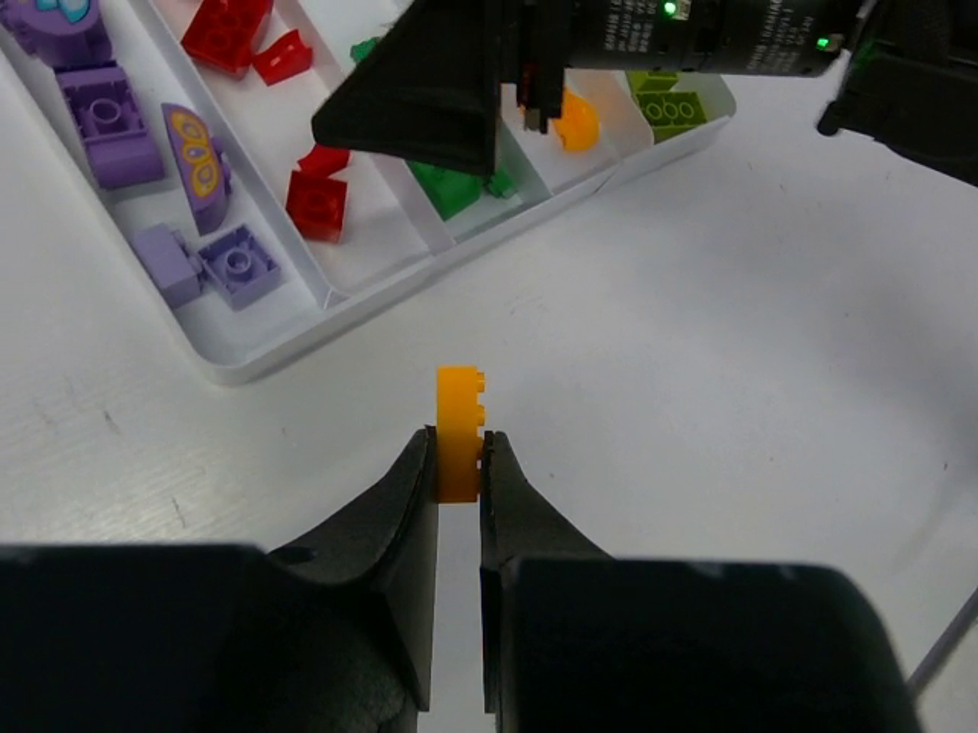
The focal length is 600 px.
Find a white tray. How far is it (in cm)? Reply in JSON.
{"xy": [260, 361], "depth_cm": 30.1}
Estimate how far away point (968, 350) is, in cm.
56.3
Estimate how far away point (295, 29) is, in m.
0.363
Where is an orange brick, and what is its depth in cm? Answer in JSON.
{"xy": [459, 416], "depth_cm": 14.2}
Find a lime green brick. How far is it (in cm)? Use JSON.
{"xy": [673, 110], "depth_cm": 46.4}
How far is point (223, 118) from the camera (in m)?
0.319
